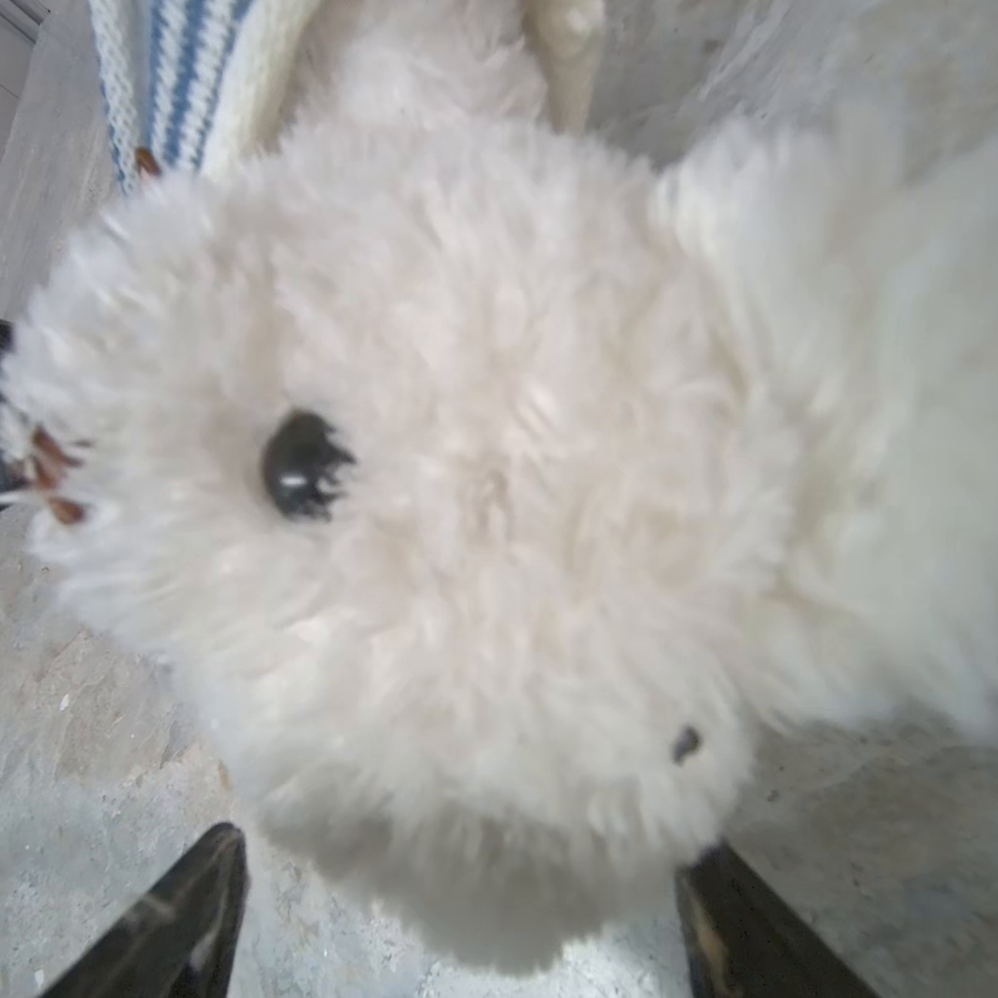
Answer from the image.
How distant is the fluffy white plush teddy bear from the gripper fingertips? About 6.6 cm.
